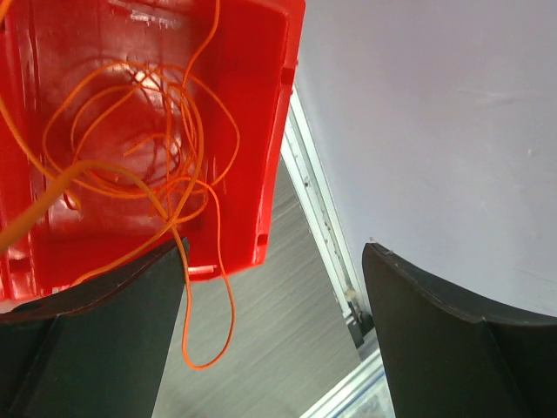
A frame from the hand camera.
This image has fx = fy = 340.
[request] Give the straight-line distance between the red tray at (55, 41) and the tool tip.
[reply] 0.155m
